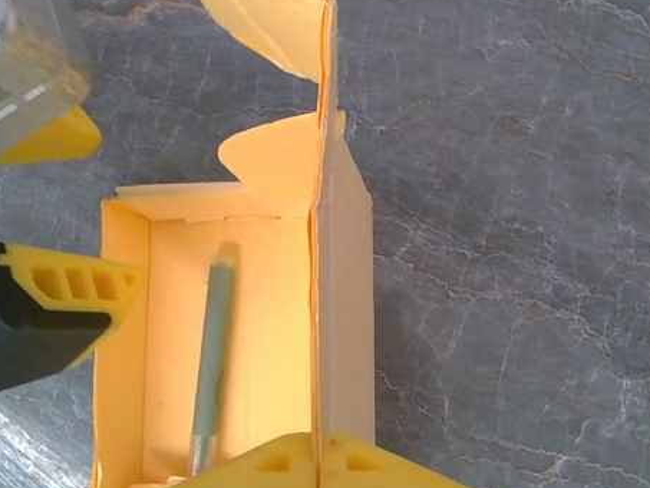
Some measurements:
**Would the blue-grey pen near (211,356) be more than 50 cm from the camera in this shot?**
No.

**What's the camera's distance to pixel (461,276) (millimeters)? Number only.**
259

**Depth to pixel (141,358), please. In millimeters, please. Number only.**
257

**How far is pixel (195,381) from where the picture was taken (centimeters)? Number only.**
25.9

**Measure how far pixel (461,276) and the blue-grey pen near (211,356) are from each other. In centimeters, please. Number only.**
12.0

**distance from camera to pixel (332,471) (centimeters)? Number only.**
7.6

